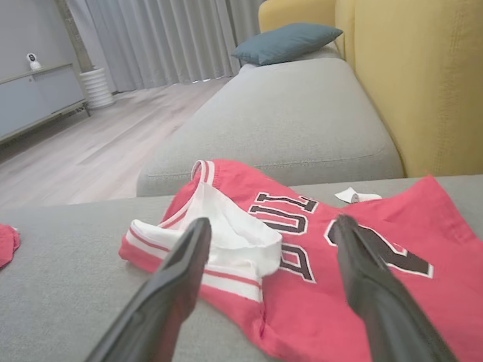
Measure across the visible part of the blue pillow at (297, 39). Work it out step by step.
Real span ≈ 52.4 cm
Edge pixels: (240, 59), (334, 27)
Apparent span = √((334 − 240)² + (59 − 27)²) = 99 px
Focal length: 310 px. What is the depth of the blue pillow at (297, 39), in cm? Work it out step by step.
Distance = focal length × real span / apparent span = 310 × 52.4 / 99 = 164.1 cm
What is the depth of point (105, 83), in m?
3.131
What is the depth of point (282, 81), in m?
1.070
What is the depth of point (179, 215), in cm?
31.3
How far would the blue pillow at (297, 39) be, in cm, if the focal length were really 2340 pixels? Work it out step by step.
Distance = focal length × real span / apparent span = 2340 × 52.4 / 99 = 1238.5 cm
